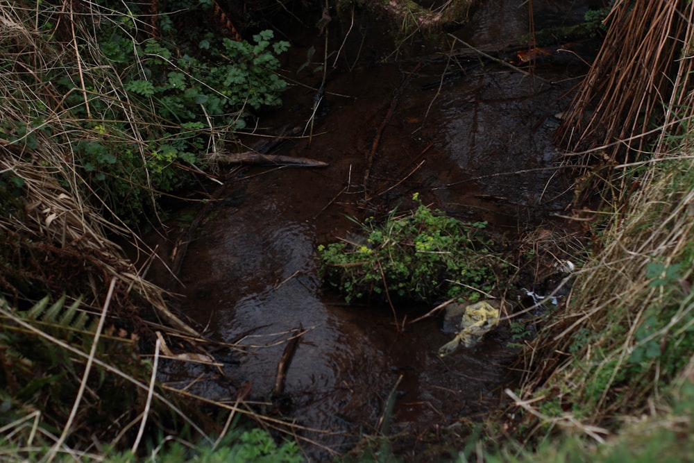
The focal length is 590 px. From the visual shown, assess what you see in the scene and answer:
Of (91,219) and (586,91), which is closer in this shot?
(91,219)

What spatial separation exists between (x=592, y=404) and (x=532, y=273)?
149cm

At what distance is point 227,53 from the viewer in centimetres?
543

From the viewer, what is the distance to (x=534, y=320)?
3.27 metres

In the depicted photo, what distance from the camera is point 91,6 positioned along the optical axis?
456 centimetres

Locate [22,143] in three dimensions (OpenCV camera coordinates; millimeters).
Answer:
(-1878, -510, 3430)

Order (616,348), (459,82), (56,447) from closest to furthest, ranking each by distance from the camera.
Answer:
(56,447)
(616,348)
(459,82)

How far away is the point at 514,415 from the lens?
2703 millimetres

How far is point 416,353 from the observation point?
3291 mm

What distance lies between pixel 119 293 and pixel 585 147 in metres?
3.42

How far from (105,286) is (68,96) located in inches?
70.3

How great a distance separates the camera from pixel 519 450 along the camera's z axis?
81.7 inches

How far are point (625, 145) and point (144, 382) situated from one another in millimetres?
3346

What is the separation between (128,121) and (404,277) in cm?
233

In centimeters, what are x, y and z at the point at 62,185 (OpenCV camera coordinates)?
(-175, -28, 364)

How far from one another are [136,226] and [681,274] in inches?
137

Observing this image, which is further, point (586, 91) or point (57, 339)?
point (586, 91)

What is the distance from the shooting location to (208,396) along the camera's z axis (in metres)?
3.04

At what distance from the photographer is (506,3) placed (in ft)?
23.1

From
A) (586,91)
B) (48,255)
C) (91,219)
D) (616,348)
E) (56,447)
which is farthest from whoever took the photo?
(586,91)

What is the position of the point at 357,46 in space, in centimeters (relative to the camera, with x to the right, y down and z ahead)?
(11, -204, 653)

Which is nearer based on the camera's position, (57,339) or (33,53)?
(57,339)

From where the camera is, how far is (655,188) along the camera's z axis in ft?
9.48
